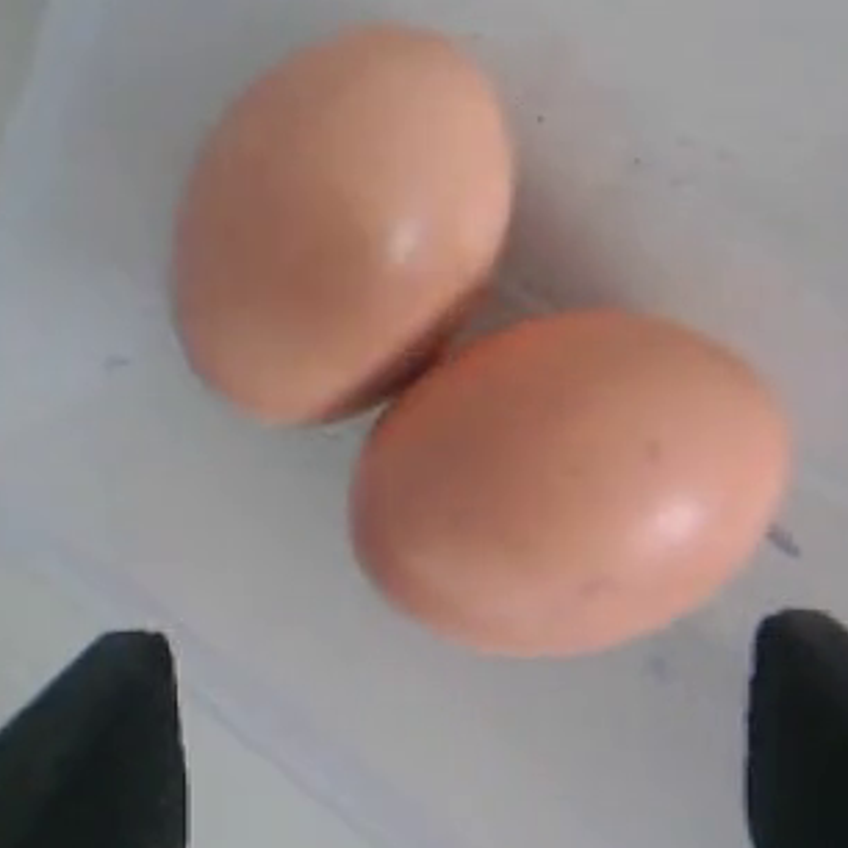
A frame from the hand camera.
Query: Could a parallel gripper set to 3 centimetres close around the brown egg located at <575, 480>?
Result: No.
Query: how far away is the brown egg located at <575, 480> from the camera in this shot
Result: That's 16.3 centimetres.
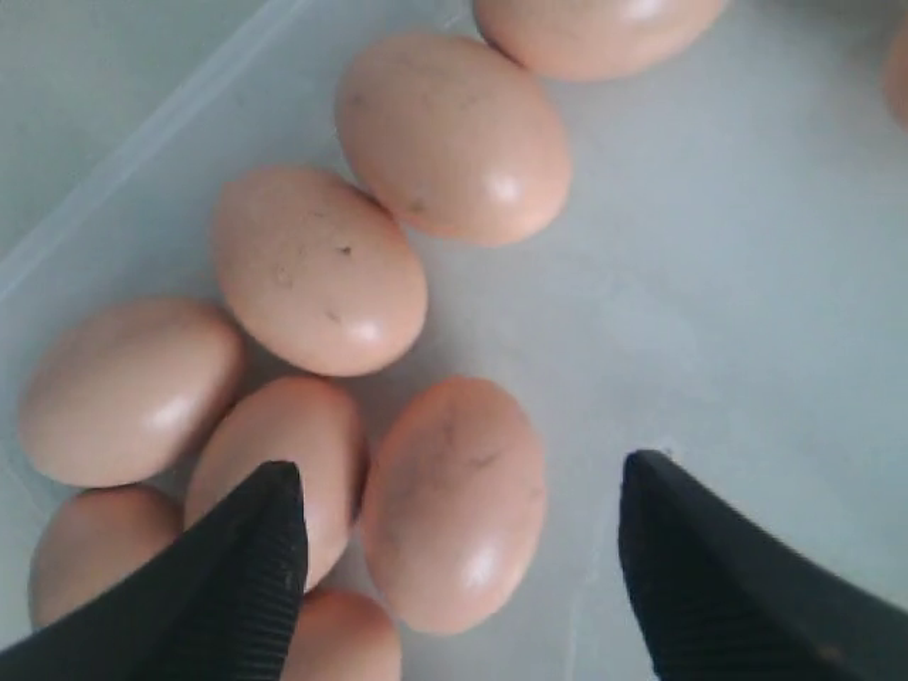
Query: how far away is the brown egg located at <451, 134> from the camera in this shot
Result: That's 15.0 centimetres.
